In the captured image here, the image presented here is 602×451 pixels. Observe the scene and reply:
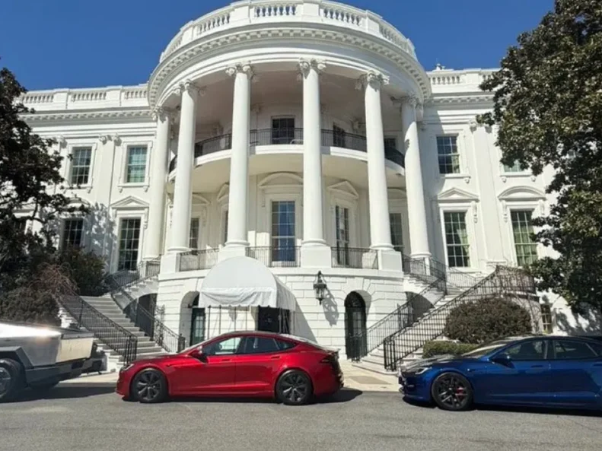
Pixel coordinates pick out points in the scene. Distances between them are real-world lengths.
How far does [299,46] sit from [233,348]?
14.0m

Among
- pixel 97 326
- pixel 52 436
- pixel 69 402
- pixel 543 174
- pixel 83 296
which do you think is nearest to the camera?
pixel 52 436

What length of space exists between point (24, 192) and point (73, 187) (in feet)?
16.2

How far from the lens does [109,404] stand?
7673mm

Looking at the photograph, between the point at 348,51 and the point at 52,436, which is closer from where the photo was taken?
the point at 52,436

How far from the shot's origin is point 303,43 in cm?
1798

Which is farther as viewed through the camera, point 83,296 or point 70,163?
point 70,163

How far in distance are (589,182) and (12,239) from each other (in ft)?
66.3

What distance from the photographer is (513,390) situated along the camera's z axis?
7.36 meters

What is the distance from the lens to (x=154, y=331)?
1609 cm

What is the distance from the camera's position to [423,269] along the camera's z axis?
1807 centimetres

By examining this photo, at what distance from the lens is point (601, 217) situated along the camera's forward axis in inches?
378

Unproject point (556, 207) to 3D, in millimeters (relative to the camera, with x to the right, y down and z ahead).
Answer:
(8109, -583, 13853)

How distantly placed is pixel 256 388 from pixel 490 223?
56.5ft

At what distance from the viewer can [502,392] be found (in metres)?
7.39

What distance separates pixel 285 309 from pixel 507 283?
26.7 ft

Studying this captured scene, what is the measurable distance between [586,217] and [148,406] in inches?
401

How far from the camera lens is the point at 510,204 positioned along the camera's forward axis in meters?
21.7

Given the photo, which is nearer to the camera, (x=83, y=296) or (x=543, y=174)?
(x=83, y=296)

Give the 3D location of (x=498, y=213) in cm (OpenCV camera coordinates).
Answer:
(981, -61, 2157)

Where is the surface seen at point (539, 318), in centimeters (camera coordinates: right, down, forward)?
(836, 325, 1526)

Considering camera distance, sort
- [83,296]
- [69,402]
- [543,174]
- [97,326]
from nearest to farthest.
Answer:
[69,402] < [97,326] < [83,296] < [543,174]

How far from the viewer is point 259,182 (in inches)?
771
